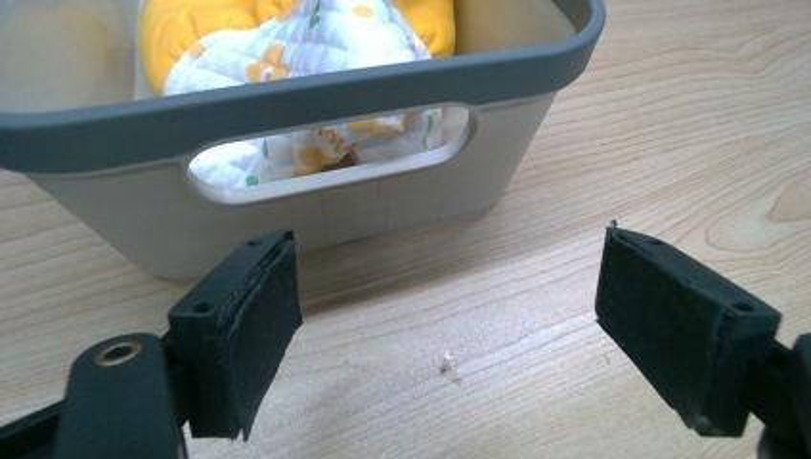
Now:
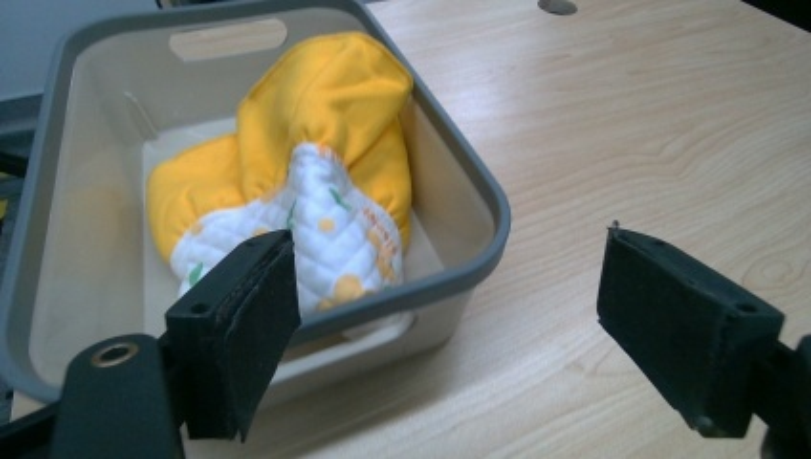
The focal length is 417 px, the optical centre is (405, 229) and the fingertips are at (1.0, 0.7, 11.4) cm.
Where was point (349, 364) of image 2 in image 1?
[375, 210]
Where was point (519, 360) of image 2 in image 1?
[576, 237]
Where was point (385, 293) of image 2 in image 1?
[435, 63]
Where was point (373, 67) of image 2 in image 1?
out of view
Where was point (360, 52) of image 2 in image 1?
out of view
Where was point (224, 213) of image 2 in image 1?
[232, 34]
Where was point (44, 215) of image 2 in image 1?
out of view
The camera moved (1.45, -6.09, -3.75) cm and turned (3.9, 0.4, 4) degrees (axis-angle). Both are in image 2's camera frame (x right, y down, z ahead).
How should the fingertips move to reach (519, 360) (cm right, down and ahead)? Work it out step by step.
Same point in image 1: (576, 237)
Lens distortion: small
With the camera's turn undone = (576, 237) rotated by (-3.9, -0.4, -4) degrees = (574, 254)
Disparity in y = 254 − 360 = -106 px
Pixels from centre = 254 − 229 = 25 px
Depth = (focal length × move down − pixels from centre × move ahead) ÷ disparity = (417 × (-6.09) − 25 × (-3.75)) ÷ (-106) = (-2539.53 − (-93.75)) ÷ (-106) = -2445.78 ÷ (-106) = 23.1 cm
Right of the camera = (x − centre x) × depth ÷ focal length = (519 − 405) × 23.1 ÷ 417 = 6.3 cm
Down from the camera = (y − centre y) × depth ÷ focal length = (360 − 229) × 23.1 ÷ 417 = 7.3 cm
From the fingertips = (right, down, depth) − fingertips = (6.3, 7.3, 23.1) − (1.0, 0.7, 11.4) = (5.3, 6.6, 11.7) cm
Between the fingers? no
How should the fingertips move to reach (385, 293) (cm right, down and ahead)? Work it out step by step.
Same point in image 1: (435, 63)
Lens distortion: small
With the camera's turn undone = (435, 63) rotated by (-3.9, -0.4, -4) degrees = (421, 94)
Disparity in y = 94 − 293 = -199 px
Pixels from centre = 94 − 229 = -135 px
Depth = (focal length × move down − pixels from centre × move ahead) ÷ disparity = (417 × (-6.09) − (-135) × (-3.75)) ÷ (-199) = (-2539.53 − 506.25) ÷ (-199) = -3045.78 ÷ (-199) = 15.3 cm
Right of the camera = (x − centre x) × depth ÷ focal length = (385 − 405) × 15.3 ÷ 417 = -0.7 cm
Down from the camera = (y − centre y) × depth ÷ focal length = (293 − 229) × 15.3 ÷ 417 = 2.3 cm
From the fingertips = (right, down, depth) − fingertips = (-0.7, 2.3, 15.3) − (1.0, 0.7, 11.4) = (-1.7, 1.6, 3.9) cm
Between the fingers? no
